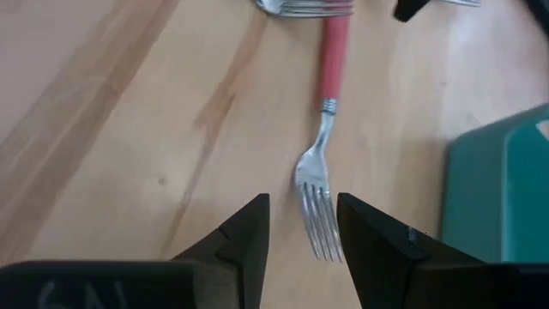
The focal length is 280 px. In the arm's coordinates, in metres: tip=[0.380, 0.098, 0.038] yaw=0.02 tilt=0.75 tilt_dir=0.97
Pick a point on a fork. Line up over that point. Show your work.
Fork: at (311, 179)
Where the gripper would land: (257, 206)
Offset right in the picture ~ 0.036 m
Offset up in the picture ~ 0.016 m
Picture right, in the arm's axes = (cos(yaw), sin(yaw)) = (cos(0.02), sin(0.02)) = (1.000, 0.020)
Picture up, in the arm's axes = (-sin(yaw), cos(yaw)) = (-0.020, 1.000)
Move = offset right * picture right + offset up * picture up = 0.036 * (1.000, 0.020) + 0.016 * (-0.020, 1.000) = (0.036, 0.017) m
New position = tip + move = (0.380, 0.098) + (0.036, 0.017) = (0.416, 0.115) m
Length of the move = sqrt(0.036**2 + 0.017**2) = 0.040 m
Lined up before moving (within 0.02 m)? 0.040 >= 0.02, so no
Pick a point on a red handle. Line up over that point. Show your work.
Red handle: at (336, 24)
Where the gripper would land: (257, 206)
Offset right in the picture ~ 0.058 m
Offset up in the picture ~ 0.129 m
Picture right, in the arm's axes = (cos(yaw), sin(yaw)) = (cos(0.02), sin(0.02)) = (1.000, 0.020)
Picture up, in the arm's axes = (-sin(yaw), cos(yaw)) = (-0.020, 1.000)
Move = offset right * picture right + offset up * picture up = 0.058 * (1.000, 0.020) + 0.129 * (-0.020, 1.000) = (0.055, 0.130) m
New position = tip + move = (0.380, 0.098) + (0.055, 0.130) = (0.435, 0.228) m
Length of the move = sqrt(0.055**2 + 0.130**2) = 0.141 m
Lined up before moving (within 0.02 m)? 0.141 >= 0.02, so no
